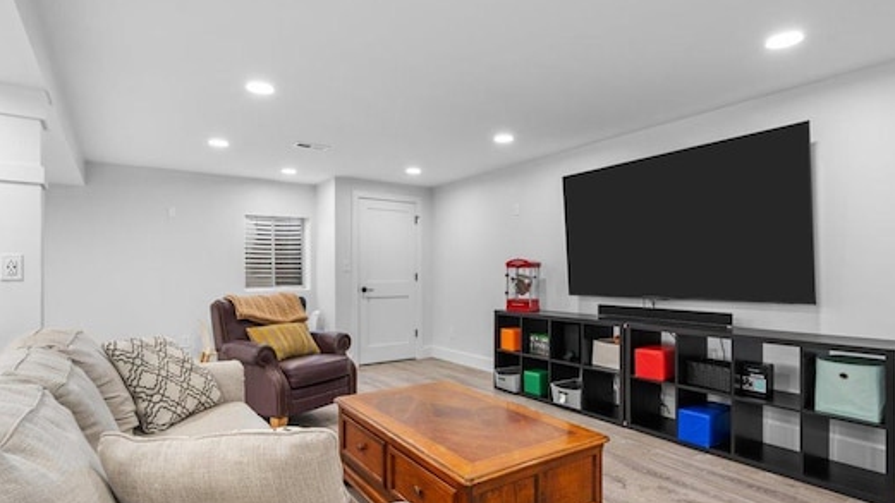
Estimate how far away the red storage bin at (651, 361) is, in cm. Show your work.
Edges: (633, 363), (674, 363)
Real span ~ 28.8 cm
Apparent span = 674 - 633 = 41 px
Focal length ~ 490 px
Distance from the camera = focal length * real span / apparent span = 490 * 28.8 / 41 = 344.2 cm
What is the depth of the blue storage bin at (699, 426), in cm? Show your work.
Edges: (676, 426), (729, 426)
Real span ~ 34.4 cm
Apparent span = 729 - 676 = 53 px
Distance from the camera = focal length * real span / apparent span = 490 * 34.4 / 53 = 318.0 cm
